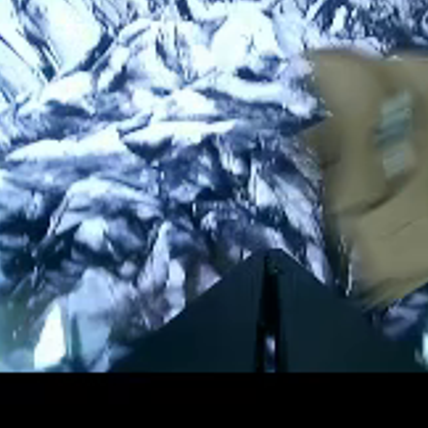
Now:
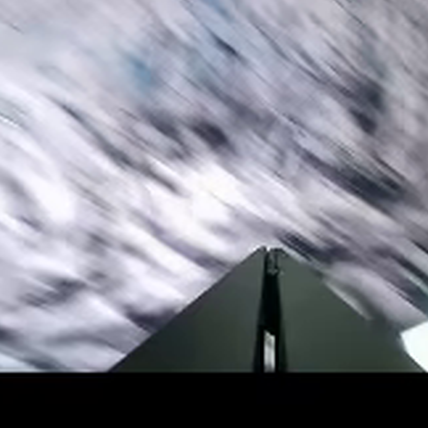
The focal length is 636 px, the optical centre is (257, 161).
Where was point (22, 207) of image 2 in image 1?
[38, 33]
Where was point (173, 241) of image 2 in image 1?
[200, 86]
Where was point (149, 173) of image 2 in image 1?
[178, 8]
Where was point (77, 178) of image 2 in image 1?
[100, 6]
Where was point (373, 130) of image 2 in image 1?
out of view
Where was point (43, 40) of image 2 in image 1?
out of view
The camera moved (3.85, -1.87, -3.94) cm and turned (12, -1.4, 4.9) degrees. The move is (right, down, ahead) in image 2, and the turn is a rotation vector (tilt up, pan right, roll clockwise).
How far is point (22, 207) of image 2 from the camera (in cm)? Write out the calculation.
In image 1: (38, 33)
Lens distortion: small
Without the rotation = (38, 33) rotated by (-12, 1.4, -4.9) degrees = (55, 186)
Shift in x = 55 - 22 = 33 px
Pixels from centre = 55 - 257 = -202 px
Depth = (focal length * move right - pixels from centre * move ahead) / shift = (636 * 3.85 - (-202) * (-3.94)) / 33 = (2448.6 - 795.88) / 33 = 1652.72 / 33 = 50.1 cm
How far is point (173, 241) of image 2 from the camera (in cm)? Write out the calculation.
In image 1: (200, 86)
Lens distortion: small
Without the rotation = (200, 86) rotated by (-12, 1.4, -4.9) degrees = (215, 224)
Shift in x = 215 - 173 = 42 px
Pixels from centre = 215 - 257 = -42 px
Depth = (focal length * move right - pixels from centre * move ahead) / shift = (636 * 3.85 - (-42) * (-3.94)) / 42 = (2448.6 - 165.48) / 42 = 2283.12 / 42 = 54.4 cm
